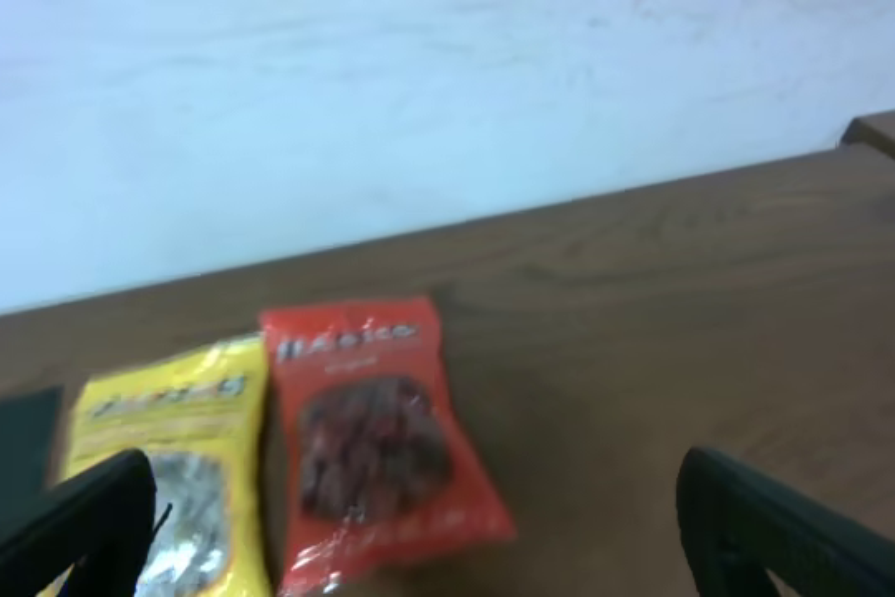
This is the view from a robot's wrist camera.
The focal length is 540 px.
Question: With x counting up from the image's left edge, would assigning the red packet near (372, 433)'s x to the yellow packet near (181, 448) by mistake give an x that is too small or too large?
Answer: too large

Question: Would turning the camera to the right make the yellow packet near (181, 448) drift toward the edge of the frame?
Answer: yes

